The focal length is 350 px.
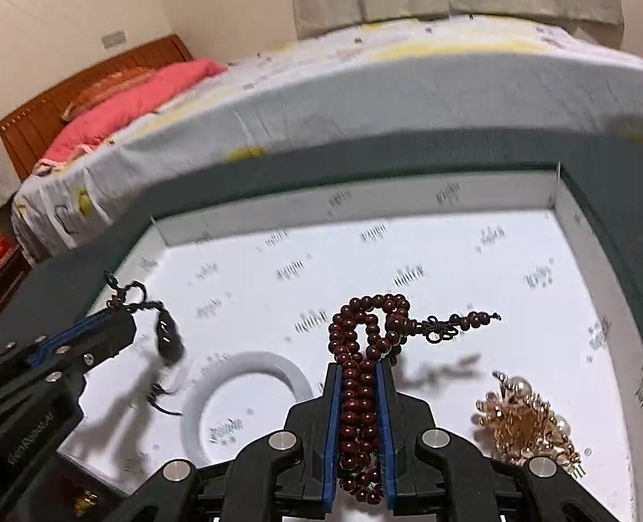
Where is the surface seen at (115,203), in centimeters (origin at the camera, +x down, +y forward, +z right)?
(-14.0, 69.4, -47.9)

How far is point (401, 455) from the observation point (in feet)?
0.216

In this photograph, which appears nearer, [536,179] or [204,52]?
[536,179]

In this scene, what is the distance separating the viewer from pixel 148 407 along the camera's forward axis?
17.0cm

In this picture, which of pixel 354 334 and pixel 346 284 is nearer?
pixel 354 334

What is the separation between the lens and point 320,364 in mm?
161

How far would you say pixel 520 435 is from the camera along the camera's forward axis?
88 millimetres

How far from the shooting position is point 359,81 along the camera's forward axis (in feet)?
1.344

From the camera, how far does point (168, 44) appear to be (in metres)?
1.738

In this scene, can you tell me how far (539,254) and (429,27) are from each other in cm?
103.2

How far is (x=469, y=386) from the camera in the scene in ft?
0.422

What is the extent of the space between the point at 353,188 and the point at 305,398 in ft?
0.465

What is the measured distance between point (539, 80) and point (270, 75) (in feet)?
1.763

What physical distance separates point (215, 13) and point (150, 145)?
1.703m

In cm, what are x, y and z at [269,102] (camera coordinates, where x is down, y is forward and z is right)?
(-23.4, 47.1, -8.1)

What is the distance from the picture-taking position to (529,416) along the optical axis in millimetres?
85

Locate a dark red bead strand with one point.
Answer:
(363,360)

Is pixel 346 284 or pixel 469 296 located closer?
pixel 469 296
